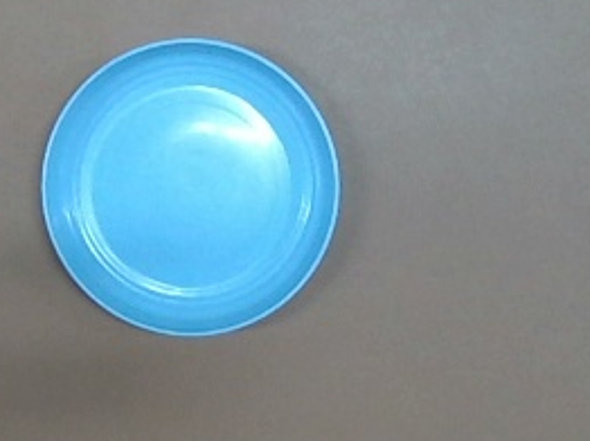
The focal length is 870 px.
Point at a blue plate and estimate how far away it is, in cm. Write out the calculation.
Location: (192, 167)
Edge pixels: (43, 186), (338, 186)
Span in the image = 338 − 43 = 295 px
Actual span ≈ 19.7 cm
Depth = focal length × actual span ÷ span in the image = 870 × 19.7 ÷ 295 = 58.1 cm
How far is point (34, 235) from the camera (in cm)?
61.2
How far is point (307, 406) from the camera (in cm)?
61.3
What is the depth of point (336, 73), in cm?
58.9
